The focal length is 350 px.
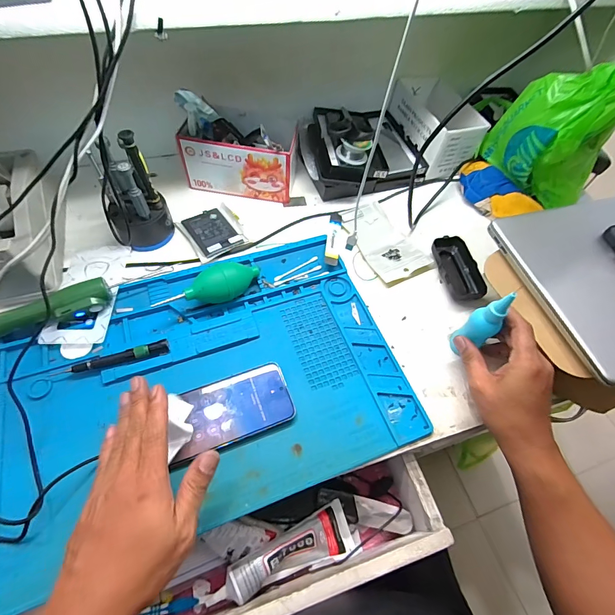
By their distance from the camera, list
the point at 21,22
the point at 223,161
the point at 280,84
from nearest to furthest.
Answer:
the point at 21,22, the point at 223,161, the point at 280,84

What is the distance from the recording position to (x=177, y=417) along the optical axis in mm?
386

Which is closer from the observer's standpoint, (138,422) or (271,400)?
(138,422)

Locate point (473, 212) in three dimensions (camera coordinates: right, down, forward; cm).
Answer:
(29.3, -16.7, 61.8)

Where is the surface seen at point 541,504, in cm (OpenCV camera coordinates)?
(23.6, 19.9, 35.4)

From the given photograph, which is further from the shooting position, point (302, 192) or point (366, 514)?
point (302, 192)

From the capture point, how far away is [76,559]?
26.5 centimetres

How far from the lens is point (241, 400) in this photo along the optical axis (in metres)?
0.407

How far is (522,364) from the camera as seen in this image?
1.209 ft

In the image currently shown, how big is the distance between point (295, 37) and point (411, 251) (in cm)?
39.1

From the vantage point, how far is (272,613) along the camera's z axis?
332 millimetres

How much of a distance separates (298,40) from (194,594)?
786 mm

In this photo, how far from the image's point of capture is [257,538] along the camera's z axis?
0.405m

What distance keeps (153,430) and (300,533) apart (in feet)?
0.701

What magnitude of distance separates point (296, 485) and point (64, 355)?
31.8 cm

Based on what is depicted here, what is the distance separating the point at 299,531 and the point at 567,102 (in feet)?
2.244

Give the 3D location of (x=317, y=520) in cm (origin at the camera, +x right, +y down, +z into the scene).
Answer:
(1.2, 25.3, 41.6)

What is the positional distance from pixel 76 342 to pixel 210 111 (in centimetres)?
39.3

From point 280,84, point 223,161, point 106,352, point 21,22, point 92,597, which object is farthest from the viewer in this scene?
point 280,84

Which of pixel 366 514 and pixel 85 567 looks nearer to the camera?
pixel 85 567

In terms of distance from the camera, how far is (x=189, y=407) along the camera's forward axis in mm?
398

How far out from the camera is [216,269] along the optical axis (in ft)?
1.481

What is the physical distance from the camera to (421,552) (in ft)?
1.203
